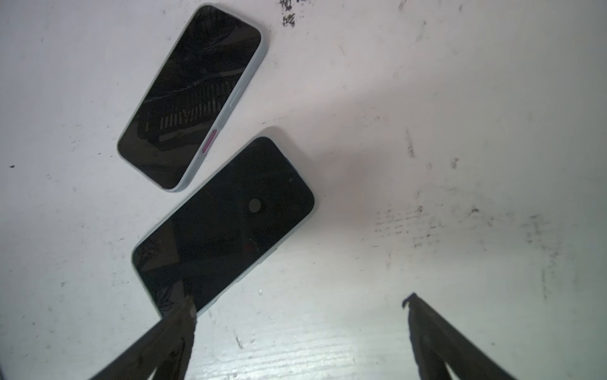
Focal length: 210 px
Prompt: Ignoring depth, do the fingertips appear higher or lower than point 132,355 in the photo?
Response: Higher.

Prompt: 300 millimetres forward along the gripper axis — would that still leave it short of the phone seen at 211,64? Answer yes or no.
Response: No.

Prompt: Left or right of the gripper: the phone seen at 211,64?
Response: left

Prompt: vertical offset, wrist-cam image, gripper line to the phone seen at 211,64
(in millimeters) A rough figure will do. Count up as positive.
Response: +94

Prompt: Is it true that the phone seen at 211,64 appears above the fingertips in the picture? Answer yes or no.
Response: Yes.

